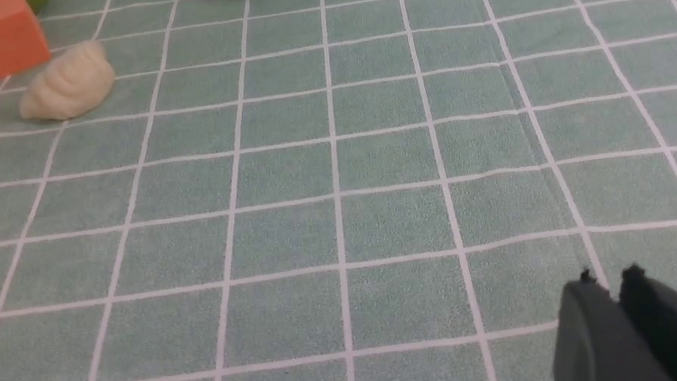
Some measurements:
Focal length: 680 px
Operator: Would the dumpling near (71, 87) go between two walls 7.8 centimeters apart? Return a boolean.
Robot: True
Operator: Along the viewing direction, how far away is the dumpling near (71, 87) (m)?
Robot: 0.373 meters.
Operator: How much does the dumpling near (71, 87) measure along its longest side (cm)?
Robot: 5.5 centimeters.
